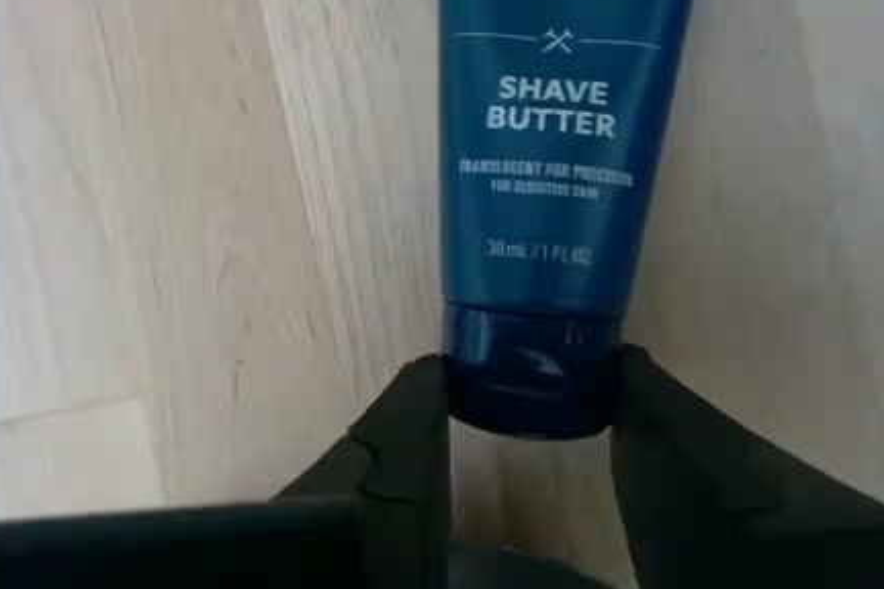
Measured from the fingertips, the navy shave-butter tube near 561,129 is 4 cm away.
